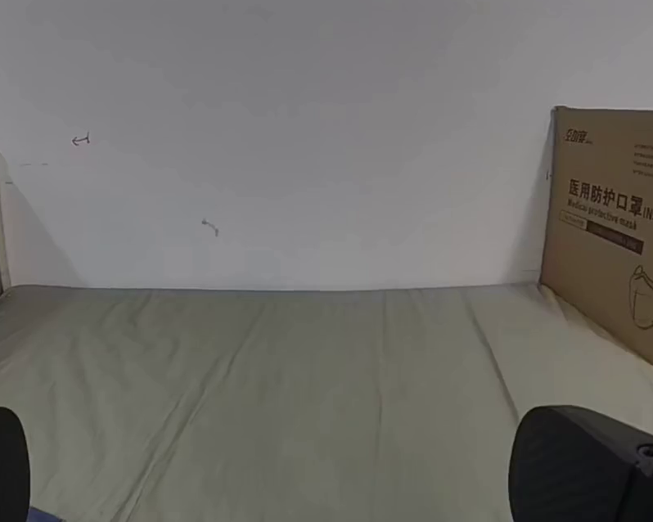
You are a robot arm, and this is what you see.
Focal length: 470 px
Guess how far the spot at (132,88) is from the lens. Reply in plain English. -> 101.5 cm, roughly.
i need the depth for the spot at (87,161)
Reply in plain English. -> Estimated at 105.4 cm.
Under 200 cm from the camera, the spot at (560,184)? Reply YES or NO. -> YES
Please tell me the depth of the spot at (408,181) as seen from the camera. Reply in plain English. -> The spot at (408,181) sits about 117.4 cm away.
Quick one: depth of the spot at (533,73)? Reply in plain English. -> Maybe 112.7 cm.
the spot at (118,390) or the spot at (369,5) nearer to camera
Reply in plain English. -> That's the spot at (118,390).
